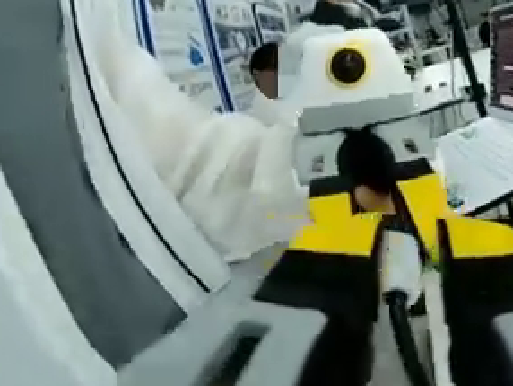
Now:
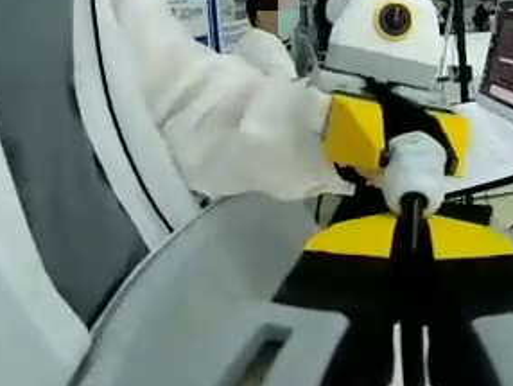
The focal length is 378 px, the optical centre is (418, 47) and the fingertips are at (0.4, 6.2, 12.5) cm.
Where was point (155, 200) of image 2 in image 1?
[190, 267]
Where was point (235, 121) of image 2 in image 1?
[247, 178]
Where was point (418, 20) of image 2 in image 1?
[373, 59]
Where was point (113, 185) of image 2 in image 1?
[140, 255]
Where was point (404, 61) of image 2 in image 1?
[376, 101]
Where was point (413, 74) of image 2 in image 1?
[391, 109]
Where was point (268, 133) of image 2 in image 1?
[278, 180]
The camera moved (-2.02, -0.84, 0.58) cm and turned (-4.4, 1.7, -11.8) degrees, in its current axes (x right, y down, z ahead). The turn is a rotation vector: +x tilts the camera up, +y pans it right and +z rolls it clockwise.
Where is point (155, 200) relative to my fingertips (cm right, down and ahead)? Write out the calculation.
Same point in image 1: (190, 267)
Lens distortion: too large to triangulate
Depth by eye ≈ 23.9 cm
Right of the camera ≈ -21.9 cm
Down from the camera ≈ 12.7 cm
Offset = (right, down, depth) - fingertips = (-21.9, 12.7, 23.9) - (0.4, 6.2, 12.5) = (-22.3, 6.5, 11.4) cm
Between the fingers? no
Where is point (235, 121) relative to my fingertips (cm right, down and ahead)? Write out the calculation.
Same point in image 1: (247, 178)
Lens distortion: too large to triangulate
Depth by eye ≈ 31.5 cm
Right of the camera ≈ -16.8 cm
Down from the camera ≈ 6.8 cm
Offset = (right, down, depth) - fingertips = (-16.8, 6.8, 31.5) - (0.4, 6.2, 12.5) = (-17.2, 0.6, 19.0) cm
Between the fingers? no
